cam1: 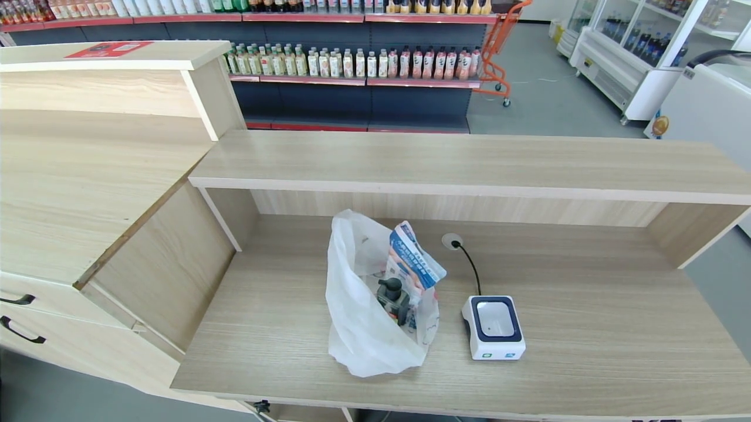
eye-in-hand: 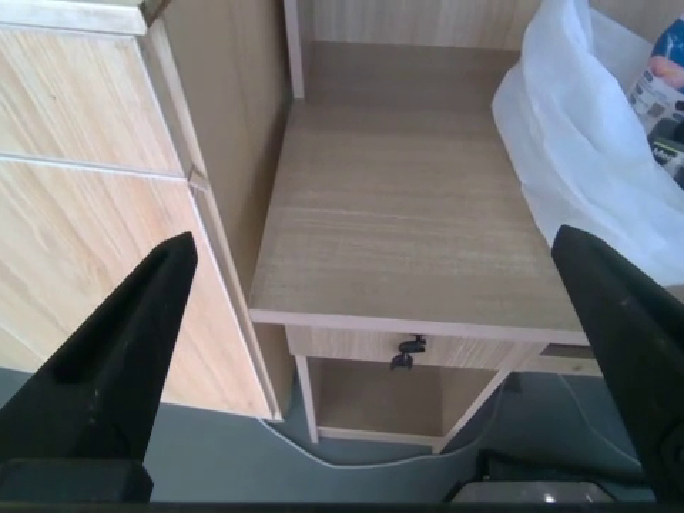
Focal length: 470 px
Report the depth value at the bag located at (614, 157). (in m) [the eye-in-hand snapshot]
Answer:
0.466 metres
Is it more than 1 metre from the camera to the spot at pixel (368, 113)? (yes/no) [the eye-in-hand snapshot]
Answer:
no
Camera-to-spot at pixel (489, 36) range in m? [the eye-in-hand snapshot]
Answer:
0.708 metres
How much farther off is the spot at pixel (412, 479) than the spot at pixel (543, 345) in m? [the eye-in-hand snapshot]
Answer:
0.508 metres
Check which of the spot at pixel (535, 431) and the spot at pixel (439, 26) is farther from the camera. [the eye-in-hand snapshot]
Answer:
the spot at pixel (535, 431)
